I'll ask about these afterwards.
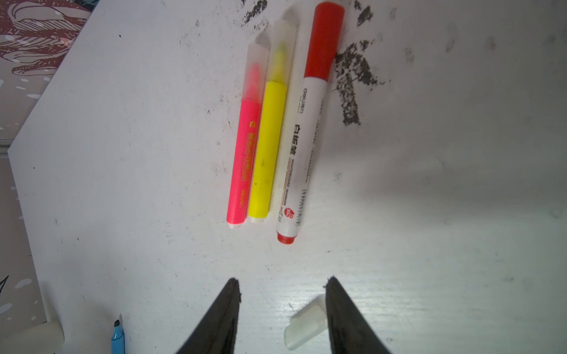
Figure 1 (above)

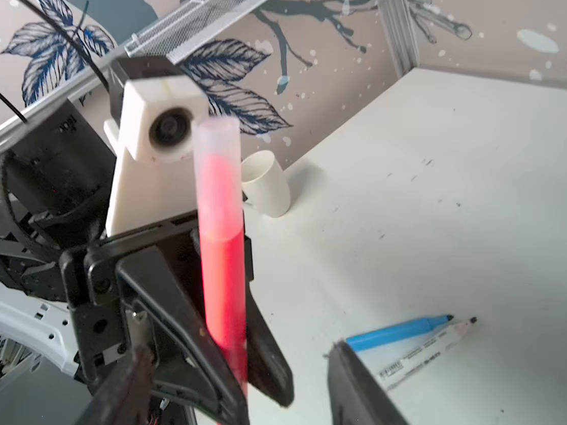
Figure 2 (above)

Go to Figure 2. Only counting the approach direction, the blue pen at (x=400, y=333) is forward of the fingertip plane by 20.5cm.
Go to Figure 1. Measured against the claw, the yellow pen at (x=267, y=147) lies left.
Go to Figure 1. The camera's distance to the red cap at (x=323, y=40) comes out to 11.8cm.
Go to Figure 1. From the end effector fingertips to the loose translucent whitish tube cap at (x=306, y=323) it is 8.1cm.
